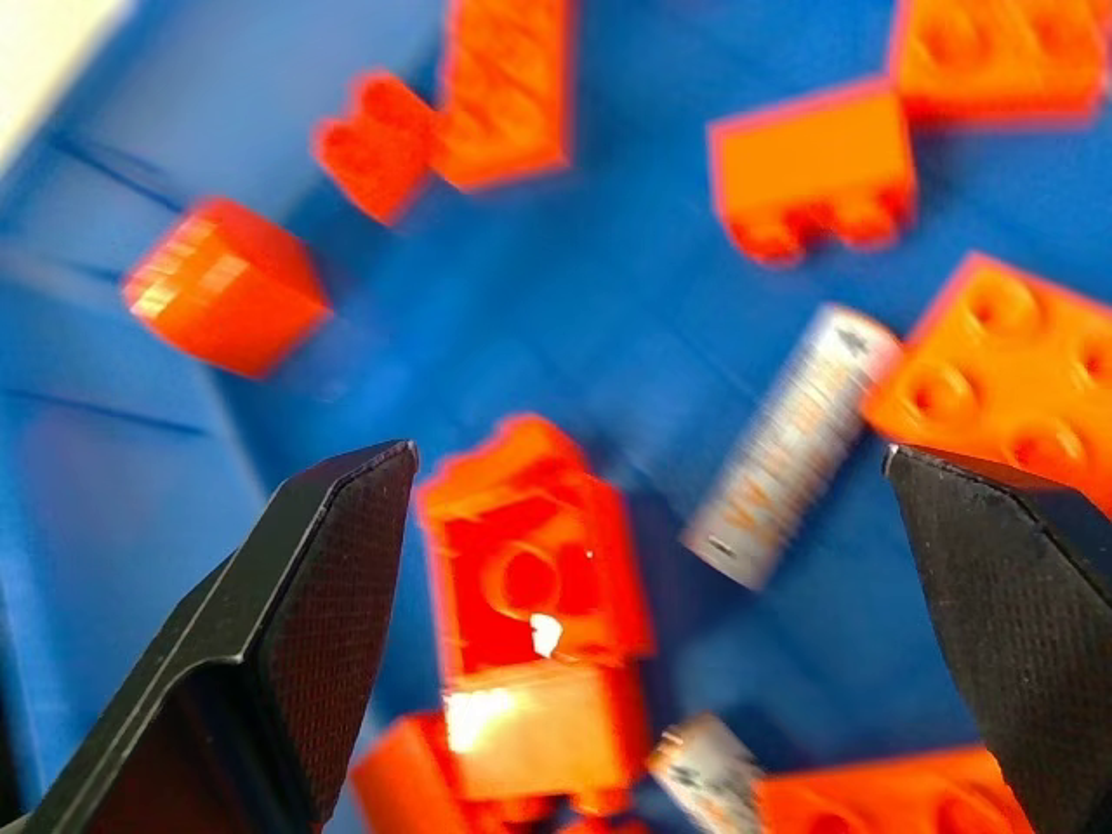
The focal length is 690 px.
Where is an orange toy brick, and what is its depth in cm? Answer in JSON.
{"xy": [226, 287], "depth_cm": 16.3}
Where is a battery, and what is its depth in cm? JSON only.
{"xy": [786, 459], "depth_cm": 10.8}
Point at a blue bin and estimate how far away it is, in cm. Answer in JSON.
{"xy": [584, 296], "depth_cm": 14.5}
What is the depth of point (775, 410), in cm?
11.0
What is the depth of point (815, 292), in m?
0.12
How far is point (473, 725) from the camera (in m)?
0.11
